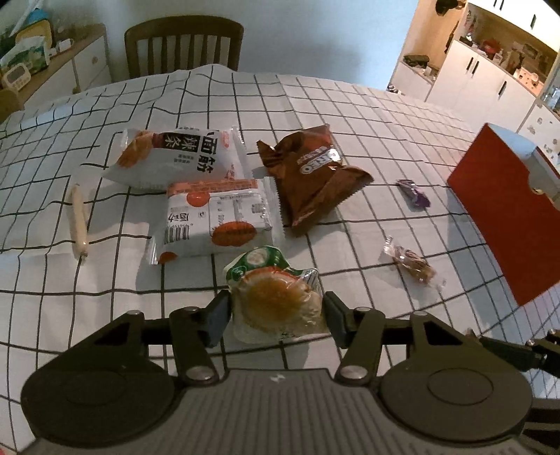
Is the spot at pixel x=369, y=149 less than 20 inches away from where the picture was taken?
Yes.
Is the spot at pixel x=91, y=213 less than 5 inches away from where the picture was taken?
No.
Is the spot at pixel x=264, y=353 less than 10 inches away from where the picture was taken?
Yes.
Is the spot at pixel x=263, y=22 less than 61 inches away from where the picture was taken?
Yes.
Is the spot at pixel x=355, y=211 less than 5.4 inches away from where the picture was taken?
No.
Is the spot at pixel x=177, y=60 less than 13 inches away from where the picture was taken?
No.
